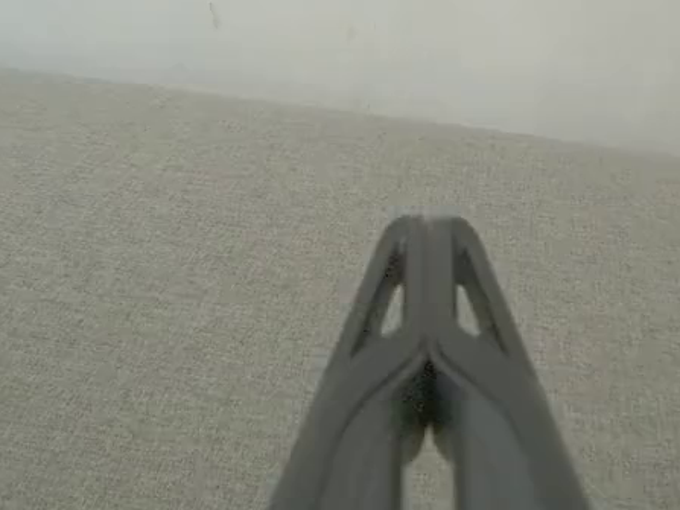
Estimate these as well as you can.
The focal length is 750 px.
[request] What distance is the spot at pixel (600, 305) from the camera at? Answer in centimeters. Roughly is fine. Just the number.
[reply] 32
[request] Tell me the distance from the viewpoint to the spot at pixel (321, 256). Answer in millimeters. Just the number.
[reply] 334
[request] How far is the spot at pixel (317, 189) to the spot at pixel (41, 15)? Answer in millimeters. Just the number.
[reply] 358
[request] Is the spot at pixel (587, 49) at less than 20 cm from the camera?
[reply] no
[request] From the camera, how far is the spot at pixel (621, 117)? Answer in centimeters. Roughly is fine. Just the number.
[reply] 54
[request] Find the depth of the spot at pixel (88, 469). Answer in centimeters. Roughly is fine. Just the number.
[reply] 26
